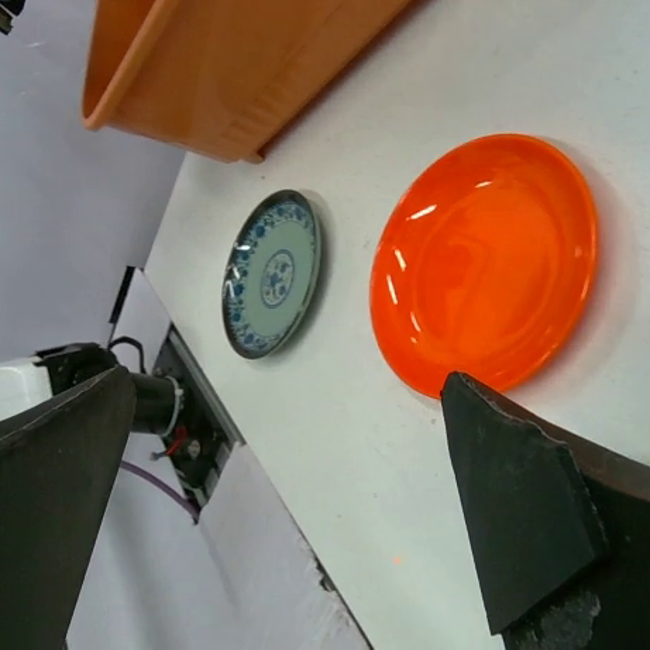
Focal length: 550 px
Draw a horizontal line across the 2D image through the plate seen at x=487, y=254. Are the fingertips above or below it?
Below
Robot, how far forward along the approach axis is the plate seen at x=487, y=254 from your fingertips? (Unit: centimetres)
14 centimetres
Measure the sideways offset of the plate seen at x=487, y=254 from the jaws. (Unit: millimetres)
Right by 105 millimetres
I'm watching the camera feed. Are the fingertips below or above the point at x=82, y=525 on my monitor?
Above
